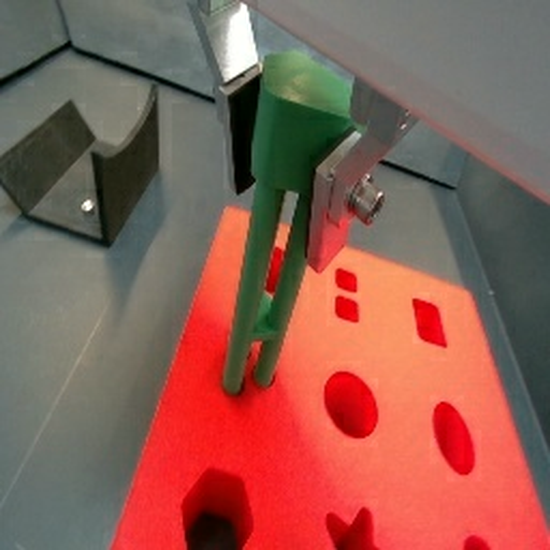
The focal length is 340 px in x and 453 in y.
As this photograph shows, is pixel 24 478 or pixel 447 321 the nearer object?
pixel 24 478

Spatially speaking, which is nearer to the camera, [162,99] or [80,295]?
[80,295]

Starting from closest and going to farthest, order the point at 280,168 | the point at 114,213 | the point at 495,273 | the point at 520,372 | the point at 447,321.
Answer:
the point at 280,168 → the point at 447,321 → the point at 114,213 → the point at 520,372 → the point at 495,273

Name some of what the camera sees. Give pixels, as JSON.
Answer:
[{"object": "dark fixture", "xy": [89, 164]}]

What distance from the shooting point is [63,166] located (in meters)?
0.345

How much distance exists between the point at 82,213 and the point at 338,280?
0.801ft

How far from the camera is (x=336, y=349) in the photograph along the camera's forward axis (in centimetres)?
23.5

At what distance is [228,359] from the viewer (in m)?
0.183

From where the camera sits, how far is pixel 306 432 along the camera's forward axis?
0.196 metres

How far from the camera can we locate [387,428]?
0.208 meters

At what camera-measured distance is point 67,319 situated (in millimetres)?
262

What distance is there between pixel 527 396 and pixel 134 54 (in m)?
0.604

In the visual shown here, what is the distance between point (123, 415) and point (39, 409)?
0.053 meters

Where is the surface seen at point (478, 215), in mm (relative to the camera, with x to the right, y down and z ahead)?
(288, -61, 458)

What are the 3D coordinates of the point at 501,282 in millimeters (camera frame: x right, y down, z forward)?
(271, 6, 386)

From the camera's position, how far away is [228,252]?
26.6 cm

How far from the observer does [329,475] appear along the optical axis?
18.4cm

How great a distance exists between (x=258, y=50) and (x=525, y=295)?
1.424 ft
